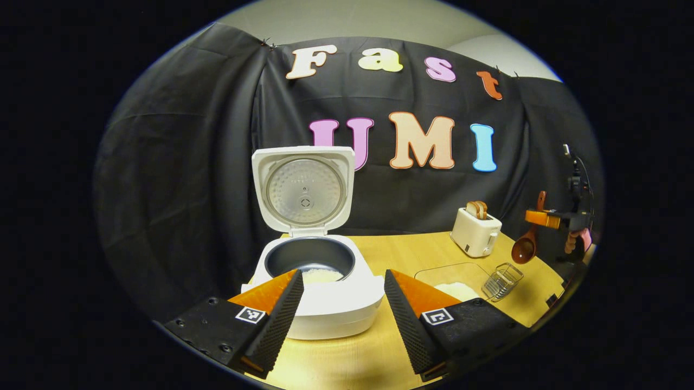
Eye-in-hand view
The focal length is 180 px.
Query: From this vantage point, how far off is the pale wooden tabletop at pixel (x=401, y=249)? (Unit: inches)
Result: 24.8 inches
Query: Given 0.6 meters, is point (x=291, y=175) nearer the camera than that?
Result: Yes
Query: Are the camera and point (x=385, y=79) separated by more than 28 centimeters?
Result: Yes
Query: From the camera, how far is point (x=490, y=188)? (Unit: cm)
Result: 67.1 centimeters
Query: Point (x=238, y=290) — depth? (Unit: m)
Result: 0.620 meters
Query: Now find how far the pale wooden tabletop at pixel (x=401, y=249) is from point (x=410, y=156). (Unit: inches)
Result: 18.1 inches
